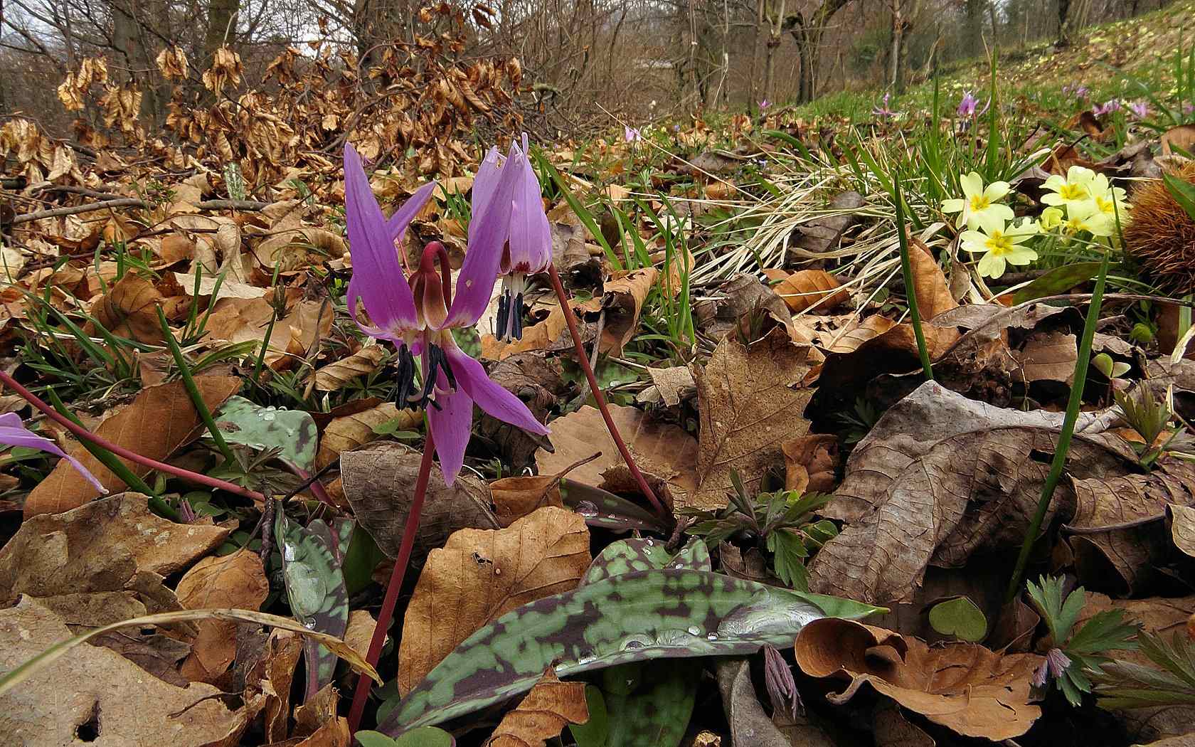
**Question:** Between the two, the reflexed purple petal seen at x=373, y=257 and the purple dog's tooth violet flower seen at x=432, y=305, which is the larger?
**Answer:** In real life, the purple dog's tooth violet flower.

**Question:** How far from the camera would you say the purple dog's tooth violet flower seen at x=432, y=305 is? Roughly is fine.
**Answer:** Somewhere near 14 centimetres.

